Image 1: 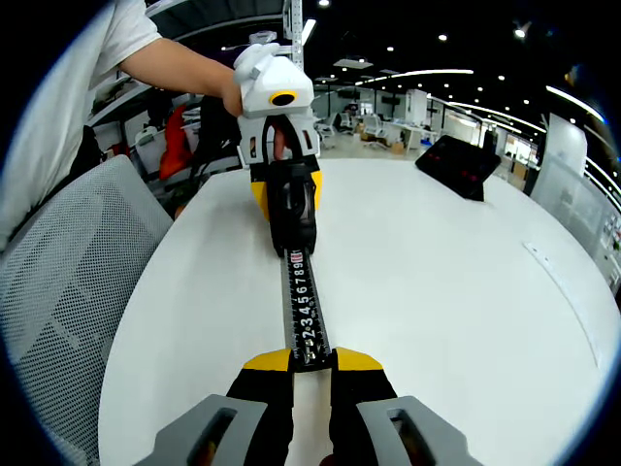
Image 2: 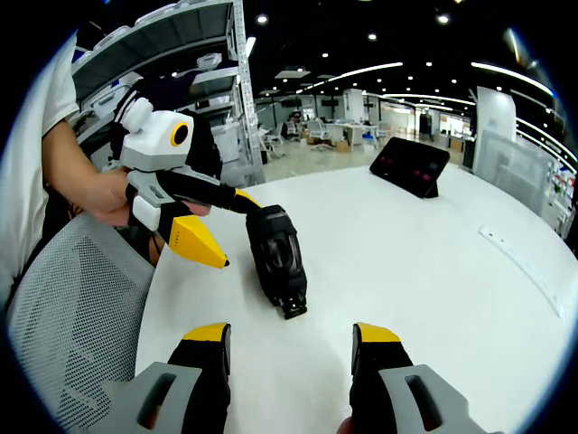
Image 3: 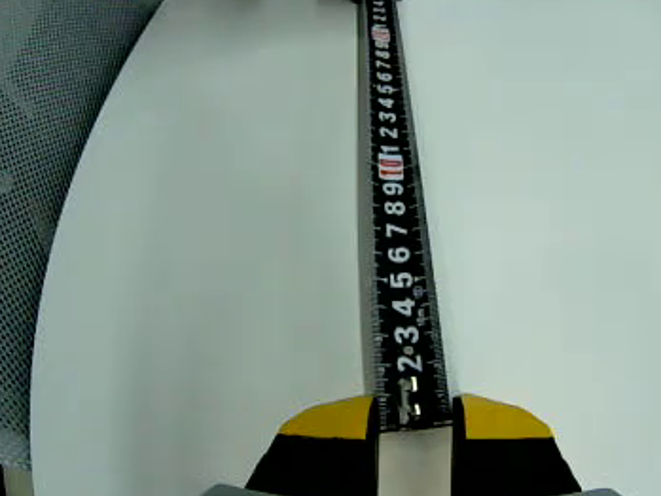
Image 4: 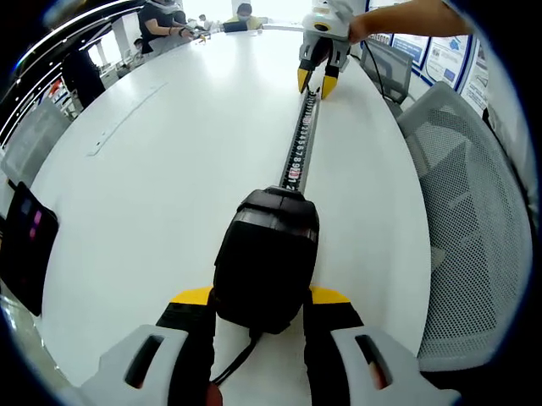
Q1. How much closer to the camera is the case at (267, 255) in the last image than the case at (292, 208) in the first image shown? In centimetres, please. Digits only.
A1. 11.5

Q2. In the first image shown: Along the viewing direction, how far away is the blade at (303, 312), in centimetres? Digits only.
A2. 13.8

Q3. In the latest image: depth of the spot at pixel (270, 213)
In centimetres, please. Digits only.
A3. 7.2

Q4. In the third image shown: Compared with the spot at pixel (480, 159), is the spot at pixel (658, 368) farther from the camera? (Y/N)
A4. N.

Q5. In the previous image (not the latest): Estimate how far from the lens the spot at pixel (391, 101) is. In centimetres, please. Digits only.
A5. 18.7

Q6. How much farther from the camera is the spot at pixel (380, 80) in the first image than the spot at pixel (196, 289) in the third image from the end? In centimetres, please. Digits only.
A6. 384.2

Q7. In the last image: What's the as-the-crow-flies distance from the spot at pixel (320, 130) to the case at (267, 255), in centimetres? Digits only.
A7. 22.8

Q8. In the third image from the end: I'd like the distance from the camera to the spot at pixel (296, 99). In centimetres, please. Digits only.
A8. 483.0

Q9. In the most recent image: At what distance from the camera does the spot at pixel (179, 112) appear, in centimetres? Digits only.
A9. 26.9

